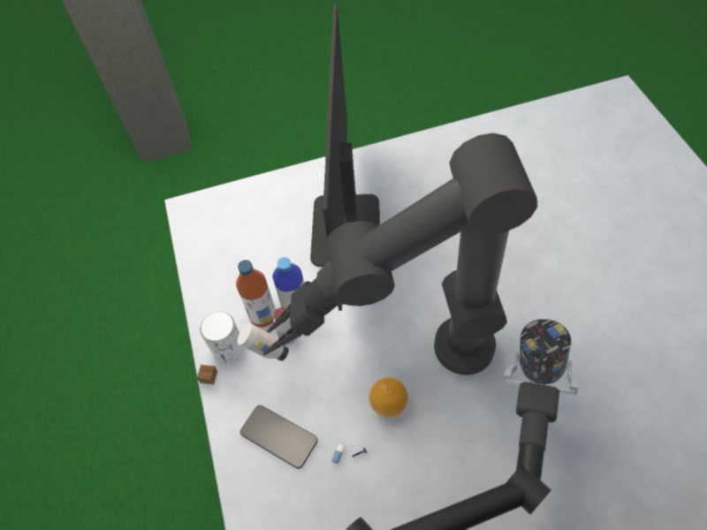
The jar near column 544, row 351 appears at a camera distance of one hundred twelve centimetres.
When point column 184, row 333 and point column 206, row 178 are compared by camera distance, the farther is point column 206, row 178.
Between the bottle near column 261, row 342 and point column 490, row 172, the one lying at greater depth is the bottle near column 261, row 342.
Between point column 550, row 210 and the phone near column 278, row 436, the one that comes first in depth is the phone near column 278, row 436.
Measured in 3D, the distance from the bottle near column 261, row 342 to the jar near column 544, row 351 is fifty-two centimetres.
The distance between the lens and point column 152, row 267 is two hundred forty-nine centimetres.
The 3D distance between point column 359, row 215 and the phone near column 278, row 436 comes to fifty-eight centimetres.
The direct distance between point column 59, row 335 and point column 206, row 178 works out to eighty-eight centimetres.
